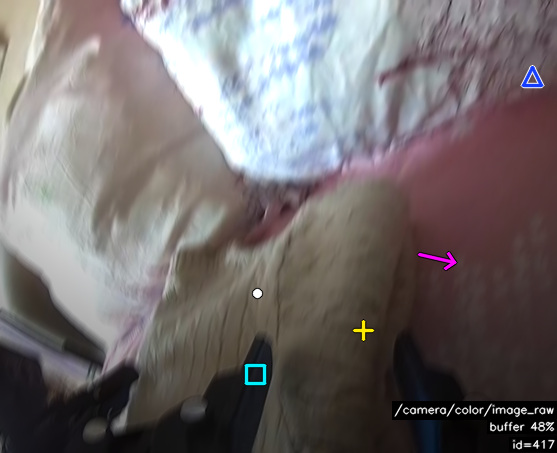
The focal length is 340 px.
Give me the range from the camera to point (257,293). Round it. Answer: Around 0.18 m
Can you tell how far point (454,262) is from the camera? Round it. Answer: Around 0.16 m
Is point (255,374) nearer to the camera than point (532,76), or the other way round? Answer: Point (255,374)
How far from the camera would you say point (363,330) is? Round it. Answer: Around 0.11 m
